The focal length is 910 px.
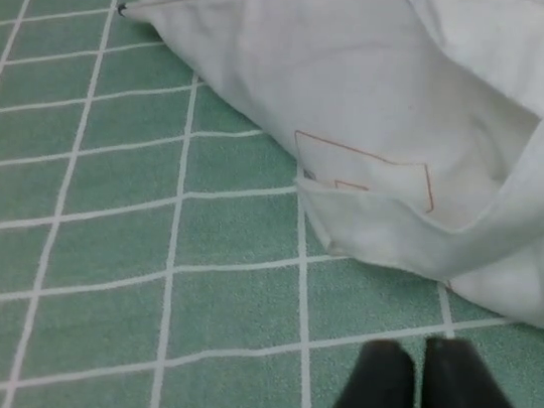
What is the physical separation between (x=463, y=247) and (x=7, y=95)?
251mm

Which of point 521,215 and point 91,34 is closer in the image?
point 521,215

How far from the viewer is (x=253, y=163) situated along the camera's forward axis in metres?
0.361

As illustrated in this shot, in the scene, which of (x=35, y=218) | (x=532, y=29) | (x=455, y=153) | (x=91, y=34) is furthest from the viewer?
(x=91, y=34)

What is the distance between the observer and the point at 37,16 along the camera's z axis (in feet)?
1.548

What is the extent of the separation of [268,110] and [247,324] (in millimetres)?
83

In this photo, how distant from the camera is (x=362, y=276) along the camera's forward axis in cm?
30.8

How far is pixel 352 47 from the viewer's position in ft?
1.001

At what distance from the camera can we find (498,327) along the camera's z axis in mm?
279

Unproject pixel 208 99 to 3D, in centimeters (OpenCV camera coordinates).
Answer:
(-2.7, -4.5, 39.7)

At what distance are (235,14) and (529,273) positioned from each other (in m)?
0.164

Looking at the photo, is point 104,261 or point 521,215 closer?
point 521,215

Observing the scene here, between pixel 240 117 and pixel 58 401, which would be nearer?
pixel 58 401

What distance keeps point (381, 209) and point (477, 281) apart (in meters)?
0.037

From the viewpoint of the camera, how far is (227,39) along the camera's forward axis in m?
0.354

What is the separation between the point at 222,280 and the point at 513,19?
146 millimetres

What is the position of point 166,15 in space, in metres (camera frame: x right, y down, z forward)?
(-0.043, -0.079, 0.388)

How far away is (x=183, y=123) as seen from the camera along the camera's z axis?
0.388 meters

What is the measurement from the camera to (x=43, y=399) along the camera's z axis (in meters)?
0.296

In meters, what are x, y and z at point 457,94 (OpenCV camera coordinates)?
(0.058, -0.034, 0.279)

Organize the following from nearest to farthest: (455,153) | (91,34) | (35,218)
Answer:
1. (455,153)
2. (35,218)
3. (91,34)

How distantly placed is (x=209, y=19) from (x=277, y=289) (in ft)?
0.387

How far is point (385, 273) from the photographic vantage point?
308 millimetres
